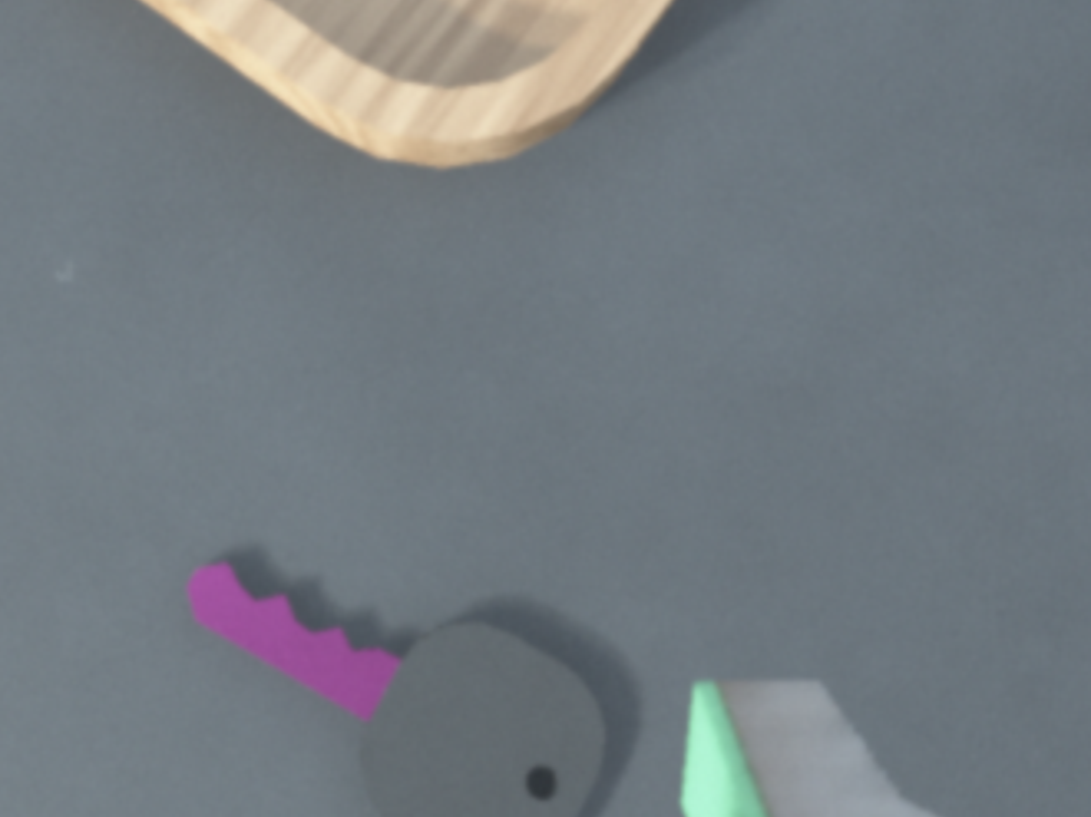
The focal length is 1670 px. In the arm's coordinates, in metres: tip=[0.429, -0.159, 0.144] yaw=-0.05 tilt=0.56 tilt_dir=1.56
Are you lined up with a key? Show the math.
Key: pixel (441, 726)
Spot straight below the gripper: (311, 668)
Gap right in the picture ≈ 0.015 m
Gap up in the picture ≈ -0.006 m
Picture right, in the arm's axes = (cos(yaw), sin(yaw)) = (cos(-0.05), sin(-0.05)) = (0.999, -0.050)
Picture up, in the arm's axes = (-sin(yaw), cos(yaw)) = (0.050, 0.999)
Move = gap right * picture right + gap up * picture up = 0.015 * (0.999, -0.050) + (-0.006) * (0.050, 0.999) = (0.015, -0.007) m
New position = tip + move = (0.429, -0.159) + (0.015, -0.007) = (0.444, -0.166) m
Length of the move = sqrt(0.015^2 + (-0.007)^2) = 0.017 m
Lined up (within 0.02 m)? 0.017 < 0.02, so yes
